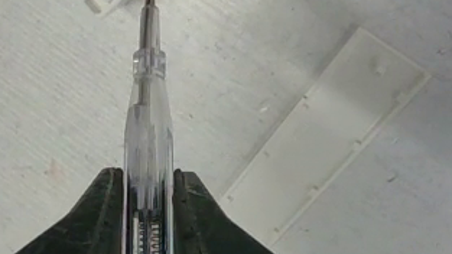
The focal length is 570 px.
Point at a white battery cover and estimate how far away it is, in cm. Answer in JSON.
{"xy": [321, 136], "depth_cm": 21.2}
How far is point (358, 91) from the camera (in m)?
0.200
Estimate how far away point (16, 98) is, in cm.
25.9
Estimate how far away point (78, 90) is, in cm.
24.5
